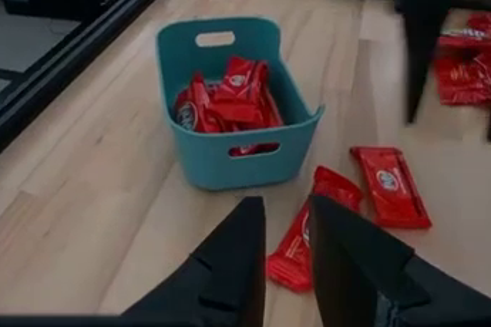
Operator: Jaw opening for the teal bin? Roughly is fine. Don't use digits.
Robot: eleven centimetres
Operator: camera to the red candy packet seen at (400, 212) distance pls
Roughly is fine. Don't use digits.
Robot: thirty centimetres
